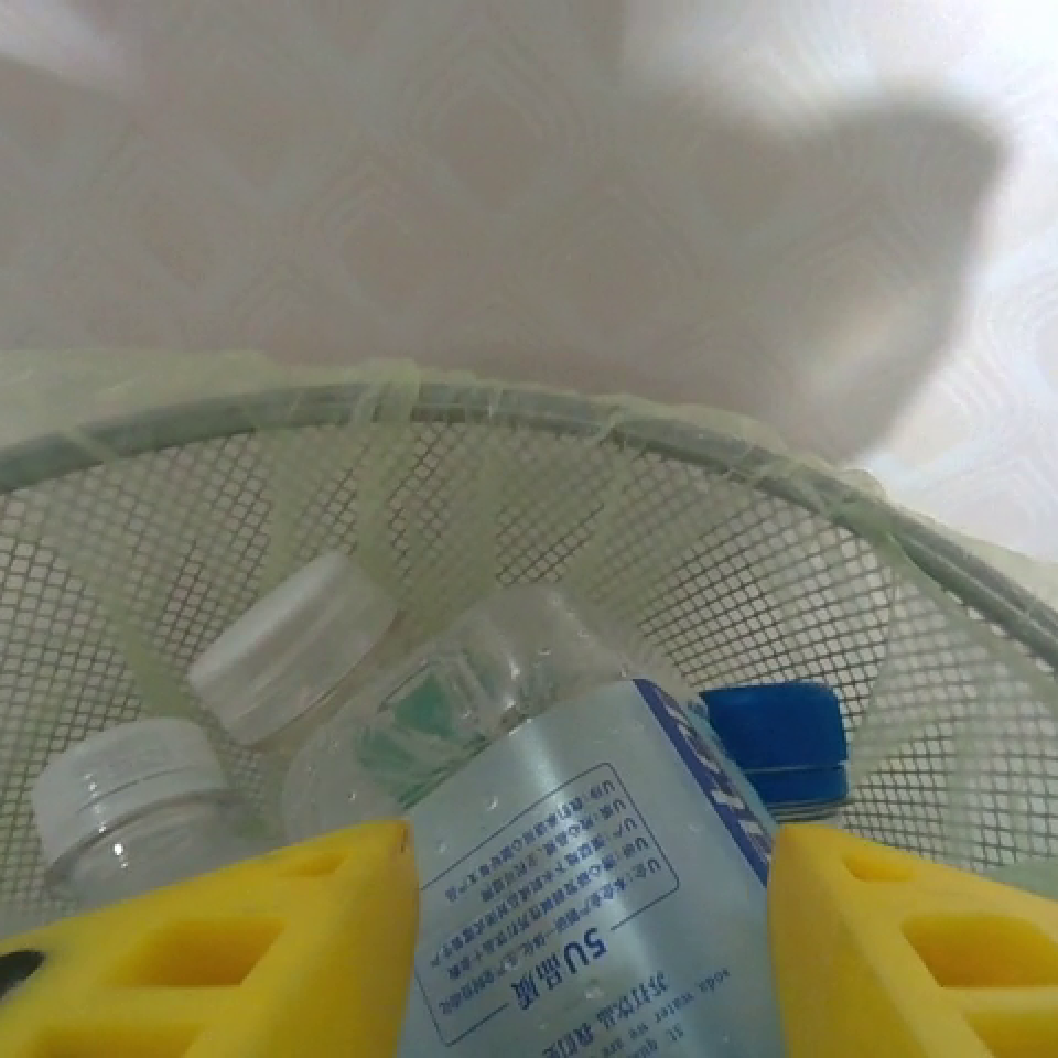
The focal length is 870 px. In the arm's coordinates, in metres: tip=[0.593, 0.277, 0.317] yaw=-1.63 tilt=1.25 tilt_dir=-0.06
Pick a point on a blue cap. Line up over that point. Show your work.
Blue cap: pixel (779, 728)
Spot straight below the gripper: (590, 956)
Error right in the picture ~ 0.035 m
Error up in the picture ~ 0.050 m
Picture right, in the arm's axes = (cos(yaw), sin(yaw)) = (cos(-1.63), sin(-1.63)) = (-0.059, -0.998)
Picture up, in the arm's axes = (-sin(yaw), cos(yaw)) = (0.998, -0.059)
Move = error right * picture right + error up * picture up = 0.035 * (-0.059, -0.998) + 0.050 * (0.998, -0.059) = (0.048, -0.038) m
Goal = tip + move = (0.593, 0.277) + (0.048, -0.038) = (0.641, 0.239) m
Length of the move = sqrt(0.048**2 + (-0.038)**2) = 0.061 m
Lined up before moving (within 0.02 m)? 0.061 >= 0.02, so no
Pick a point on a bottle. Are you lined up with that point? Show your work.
Bottle: pixel (137, 810)
Spot straight below the gripper: (590, 956)
Error right in the picture ~ -0.075 m
Error up in the picture ~ 0.028 m
Picture right, in the arm's axes = (cos(yaw), sin(yaw)) = (cos(-1.63), sin(-1.63)) = (-0.059, -0.998)
Picture up, in the arm's axes = (-sin(yaw), cos(yaw)) = (0.998, -0.059)
Move = error right * picture right + error up * picture up = -0.075 * (-0.059, -0.998) + 0.028 * (0.998, -0.059) = (0.032, 0.073) m
Goal = tip + move = (0.593, 0.277) + (0.032, 0.073) = (0.625, 0.350) m
Length of the move = sqrt(0.032**2 + 0.073**2) = 0.080 m
Lined up (within 0.02 m)? 0.080 >= 0.02, so no
